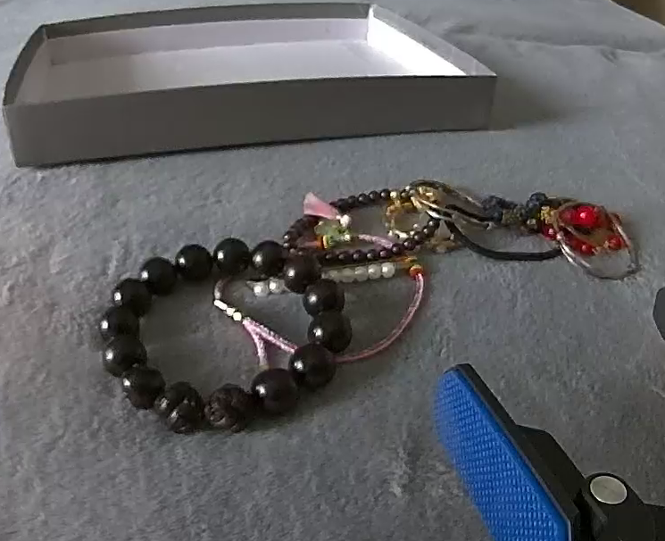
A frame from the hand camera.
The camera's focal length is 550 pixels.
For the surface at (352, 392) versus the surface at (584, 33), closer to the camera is the surface at (352, 392).
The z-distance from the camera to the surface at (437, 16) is 0.594 m.
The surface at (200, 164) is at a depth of 0.270 m.
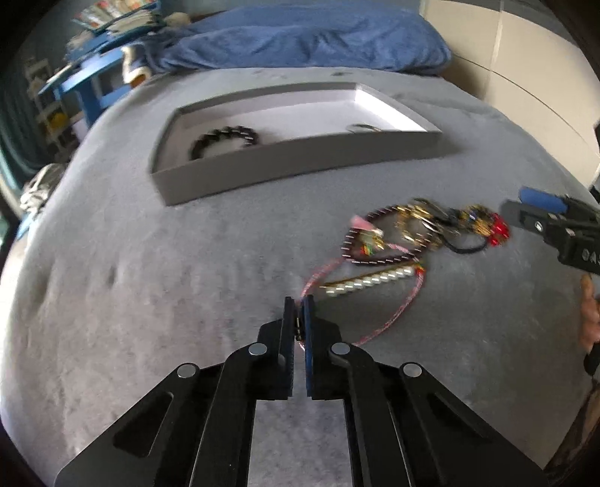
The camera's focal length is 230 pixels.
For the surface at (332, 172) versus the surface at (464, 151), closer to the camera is the surface at (332, 172).
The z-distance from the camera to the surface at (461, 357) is 0.099 m.
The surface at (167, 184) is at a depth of 0.153 m.
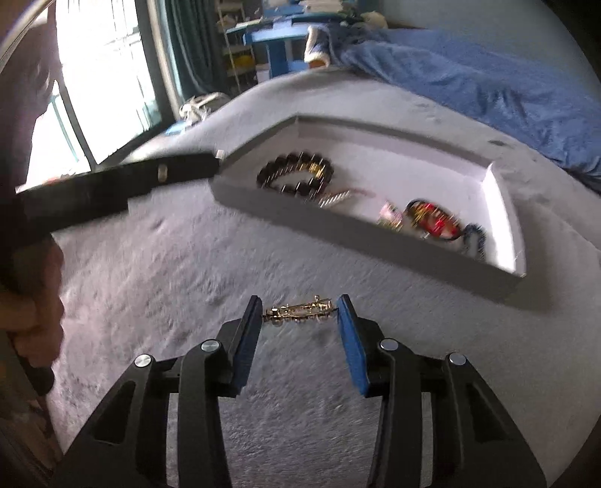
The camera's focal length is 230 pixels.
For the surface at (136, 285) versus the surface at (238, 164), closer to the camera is the surface at (136, 285).
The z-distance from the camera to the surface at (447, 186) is 0.223 m.
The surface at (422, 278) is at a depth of 0.155 m.
